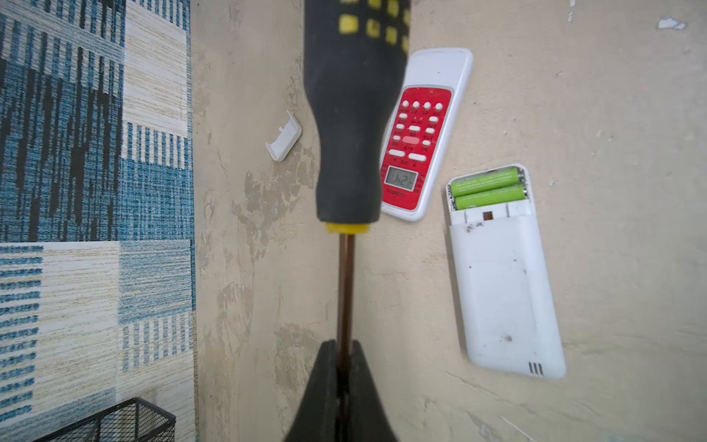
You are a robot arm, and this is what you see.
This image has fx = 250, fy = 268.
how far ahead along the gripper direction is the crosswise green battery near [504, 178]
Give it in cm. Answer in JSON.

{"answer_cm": 10.1}

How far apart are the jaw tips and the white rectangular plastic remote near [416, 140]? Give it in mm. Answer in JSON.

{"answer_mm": 169}

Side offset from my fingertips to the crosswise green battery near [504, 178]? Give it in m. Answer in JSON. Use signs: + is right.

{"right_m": 0.117}

